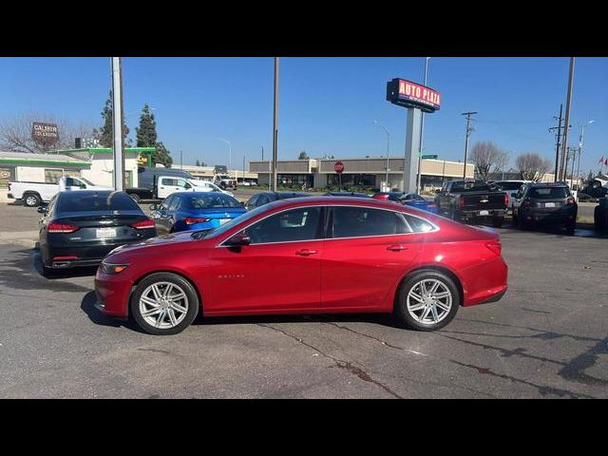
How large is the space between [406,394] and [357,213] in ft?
7.05

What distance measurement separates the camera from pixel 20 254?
9945 millimetres

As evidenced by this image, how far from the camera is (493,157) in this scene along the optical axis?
7688 centimetres

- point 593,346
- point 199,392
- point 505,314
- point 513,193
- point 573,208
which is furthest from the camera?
point 513,193

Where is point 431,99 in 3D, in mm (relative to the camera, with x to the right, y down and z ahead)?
(8741, -8806, 28906)

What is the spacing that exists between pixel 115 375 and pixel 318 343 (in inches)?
76.8

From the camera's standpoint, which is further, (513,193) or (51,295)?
(513,193)

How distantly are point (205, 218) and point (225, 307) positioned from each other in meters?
4.15

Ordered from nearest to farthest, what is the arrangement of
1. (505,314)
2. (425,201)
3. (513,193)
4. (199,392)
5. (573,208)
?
(199,392) → (505,314) → (573,208) → (425,201) → (513,193)

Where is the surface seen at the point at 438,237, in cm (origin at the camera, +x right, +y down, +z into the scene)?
(155, 12, 489)

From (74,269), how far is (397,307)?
6480 mm

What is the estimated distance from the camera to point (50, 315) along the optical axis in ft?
17.5

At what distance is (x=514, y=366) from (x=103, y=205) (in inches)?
280

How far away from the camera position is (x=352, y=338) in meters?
4.58

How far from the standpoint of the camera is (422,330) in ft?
15.8

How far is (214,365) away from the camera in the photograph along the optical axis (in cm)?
390

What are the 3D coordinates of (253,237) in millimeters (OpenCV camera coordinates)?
(-571, 101, 4746)

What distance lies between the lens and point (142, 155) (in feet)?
151

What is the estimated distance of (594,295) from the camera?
6.36 meters

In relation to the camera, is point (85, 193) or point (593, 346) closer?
point (593, 346)

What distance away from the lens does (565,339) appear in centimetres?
457

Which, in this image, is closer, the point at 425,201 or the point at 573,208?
the point at 573,208

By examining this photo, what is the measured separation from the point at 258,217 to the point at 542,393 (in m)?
3.18
